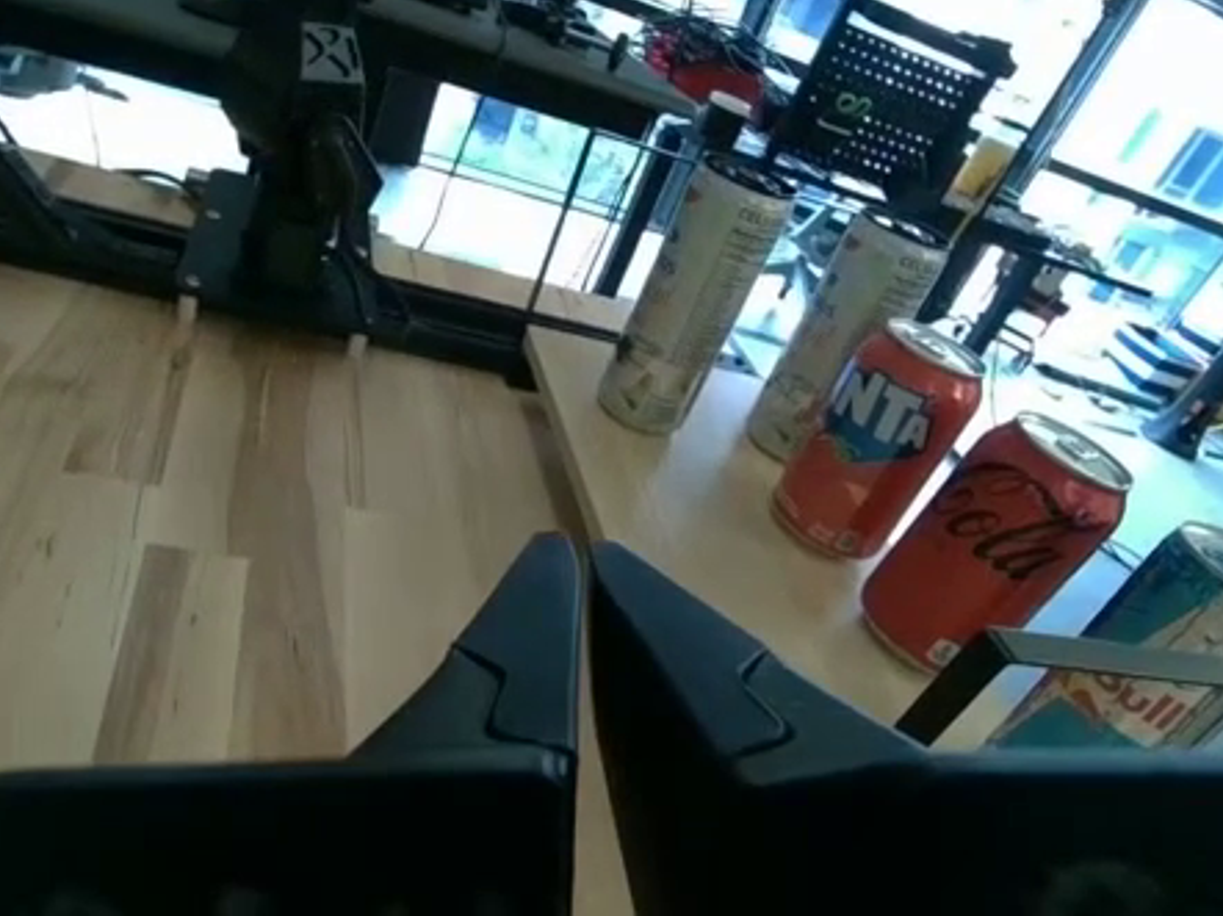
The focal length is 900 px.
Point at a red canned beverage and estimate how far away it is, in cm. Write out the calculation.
Position in the image: (906, 391)
Edges: (809, 542), (945, 337)
Size in the image = sqrt((945 - 809)**2 + (542 - 337)**2) = 246 px
Actual size ~ 12.7 cm
Distance from the camera = focal length * actual size / size in the image = 900 * 12.7 / 246 = 46.5 cm
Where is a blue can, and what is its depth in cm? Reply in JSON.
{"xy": [1213, 599], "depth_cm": 30.1}
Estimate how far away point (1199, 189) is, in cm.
415.7
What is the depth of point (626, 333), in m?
0.52
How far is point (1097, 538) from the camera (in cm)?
37.5
